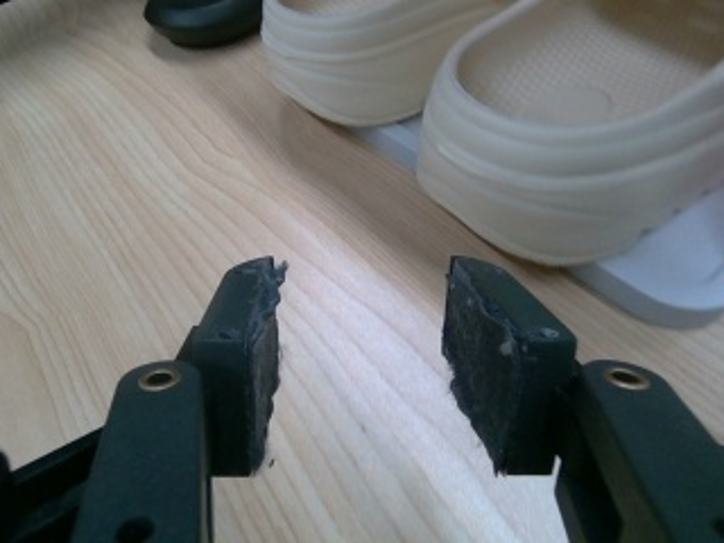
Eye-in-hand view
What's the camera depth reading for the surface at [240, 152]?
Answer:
From the lens, the surface at [240, 152] is about 9.7 in away.
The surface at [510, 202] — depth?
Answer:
The surface at [510, 202] is at a depth of 6.2 in.
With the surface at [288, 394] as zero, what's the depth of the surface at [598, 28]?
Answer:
The depth gap between the surface at [288, 394] and the farther surface at [598, 28] is 1.2 in.
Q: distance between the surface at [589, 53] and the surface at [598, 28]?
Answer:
From the surface at [589, 53] to the surface at [598, 28] it is 0.5 in.
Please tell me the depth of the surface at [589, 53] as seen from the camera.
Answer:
From where the picture was taken, the surface at [589, 53] is about 7.8 in away.
